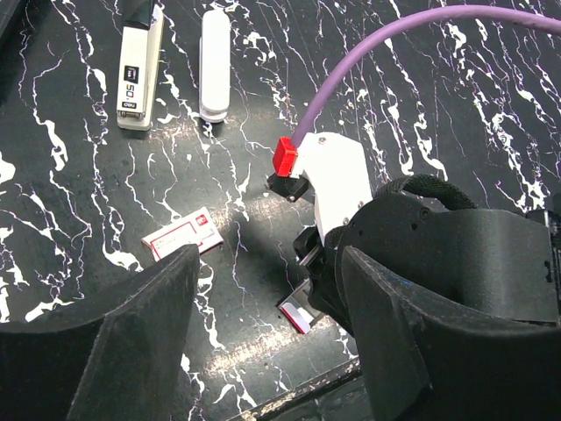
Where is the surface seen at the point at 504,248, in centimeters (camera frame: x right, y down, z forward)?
(7.5, 1.1, 11.0)

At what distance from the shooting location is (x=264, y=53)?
0.413 metres

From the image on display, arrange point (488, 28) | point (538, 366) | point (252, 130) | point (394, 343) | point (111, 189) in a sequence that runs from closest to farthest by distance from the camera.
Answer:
1. point (538, 366)
2. point (394, 343)
3. point (111, 189)
4. point (252, 130)
5. point (488, 28)

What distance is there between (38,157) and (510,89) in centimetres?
62.7

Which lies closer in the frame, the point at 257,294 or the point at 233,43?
the point at 257,294

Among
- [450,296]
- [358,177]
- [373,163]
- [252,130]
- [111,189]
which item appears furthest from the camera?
[373,163]

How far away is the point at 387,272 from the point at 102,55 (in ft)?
1.248

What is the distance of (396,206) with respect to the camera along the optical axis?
5.33 inches

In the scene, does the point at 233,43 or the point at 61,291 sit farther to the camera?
the point at 233,43

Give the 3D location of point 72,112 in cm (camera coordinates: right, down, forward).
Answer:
(-20.2, -10.1, 34.0)

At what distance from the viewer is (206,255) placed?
1.134ft

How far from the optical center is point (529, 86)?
1.722 feet

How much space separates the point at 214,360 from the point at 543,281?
0.282 meters

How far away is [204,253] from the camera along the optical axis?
1.135 feet

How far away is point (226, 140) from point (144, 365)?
12.19 inches

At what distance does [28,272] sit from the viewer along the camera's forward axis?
302 millimetres

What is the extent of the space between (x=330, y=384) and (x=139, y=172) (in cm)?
29.2

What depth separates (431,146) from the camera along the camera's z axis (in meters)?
0.450

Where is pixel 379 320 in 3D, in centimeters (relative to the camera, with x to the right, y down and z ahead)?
(3.0, 3.0, 9.7)

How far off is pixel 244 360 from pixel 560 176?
521mm

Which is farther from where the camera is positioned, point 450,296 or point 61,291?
point 61,291

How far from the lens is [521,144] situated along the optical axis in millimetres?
495

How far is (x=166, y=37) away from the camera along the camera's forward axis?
0.384 metres
